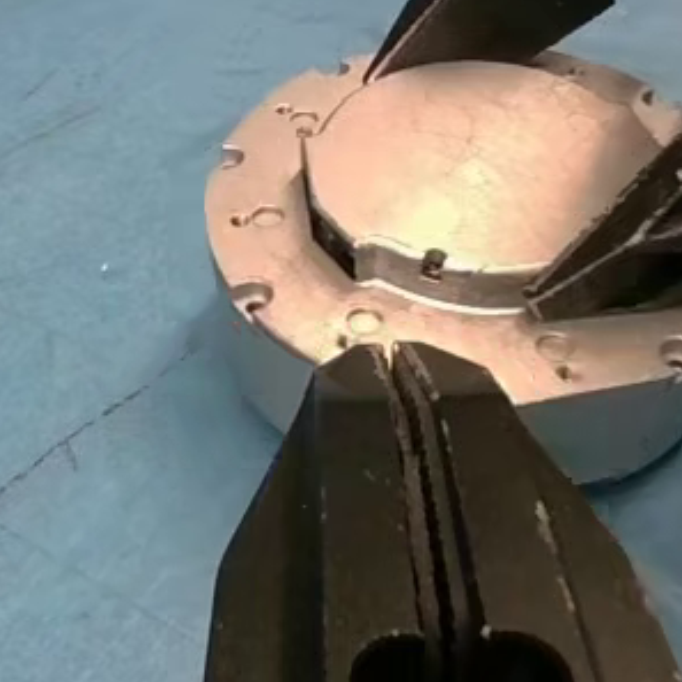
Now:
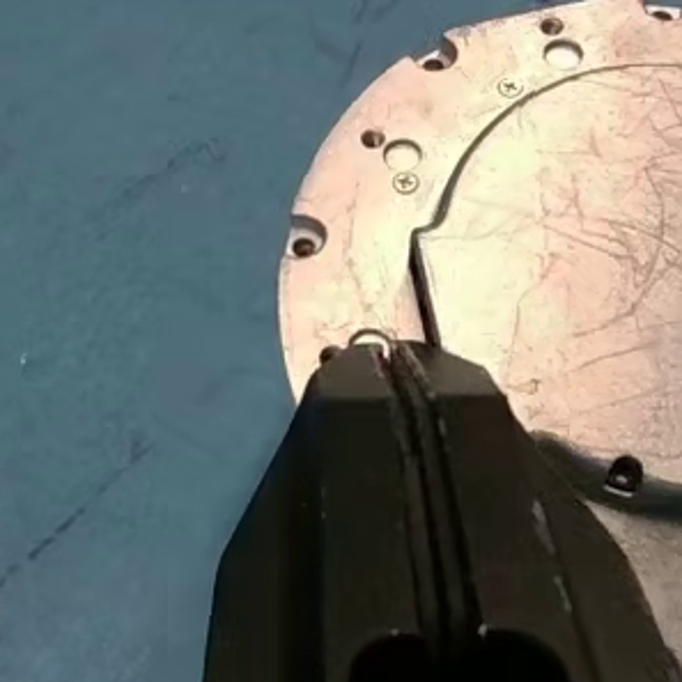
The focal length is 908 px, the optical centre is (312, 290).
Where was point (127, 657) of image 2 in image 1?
[176, 492]
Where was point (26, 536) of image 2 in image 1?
[100, 399]
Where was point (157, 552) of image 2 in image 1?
[204, 420]
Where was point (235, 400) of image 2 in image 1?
hidden
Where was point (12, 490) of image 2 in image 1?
[90, 365]
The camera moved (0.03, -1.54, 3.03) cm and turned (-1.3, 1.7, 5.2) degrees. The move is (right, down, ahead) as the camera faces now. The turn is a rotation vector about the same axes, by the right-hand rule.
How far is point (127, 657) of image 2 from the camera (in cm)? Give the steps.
Match in image 1: (176, 492)
Lens distortion: small
With the camera's turn undone = (176, 492) rotated by (1.3, -1.7, -5.2) degrees = (167, 484)
Shift in y = 484 − 657 = -173 px
Pixels from centre = 484 − 290 = 194 px
Depth = (focal length × move down − pixels from centre × move ahead) / shift = (908 × (-1.54) − 194 × 3.03) / (-173) = (-1398.32 − 587.82) / (-173) = -1986.14 / (-173) = 11.5 cm
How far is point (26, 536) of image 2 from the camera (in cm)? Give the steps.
Match in image 1: (100, 399)
Lens distortion: small
With the camera's turn undone = (100, 399) rotated by (1.3, -1.7, -5.2) degrees = (82, 399)
Shift in y = 399 − 536 = -137 px
Pixels from centre = 399 − 290 = 109 px
Depth = (focal length × move down − pixels from centre × move ahead) / shift = (908 × (-1.54) − 109 × 3.03) / (-137) = (-1398.32 − 330.27) / (-137) = -1728.59 / (-137) = 12.6 cm
